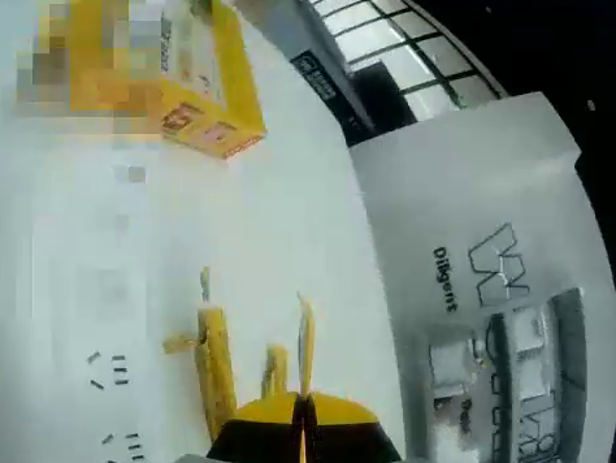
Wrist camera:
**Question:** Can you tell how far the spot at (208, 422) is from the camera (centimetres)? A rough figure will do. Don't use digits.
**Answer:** fourteen centimetres

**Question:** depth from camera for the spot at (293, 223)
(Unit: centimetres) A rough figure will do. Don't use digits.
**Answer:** thirty-five centimetres

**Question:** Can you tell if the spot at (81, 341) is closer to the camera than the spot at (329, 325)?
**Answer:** yes

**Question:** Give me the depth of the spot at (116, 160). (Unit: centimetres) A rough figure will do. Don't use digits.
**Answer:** fifteen centimetres

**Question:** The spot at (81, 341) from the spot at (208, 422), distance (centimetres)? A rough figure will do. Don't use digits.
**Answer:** ten centimetres

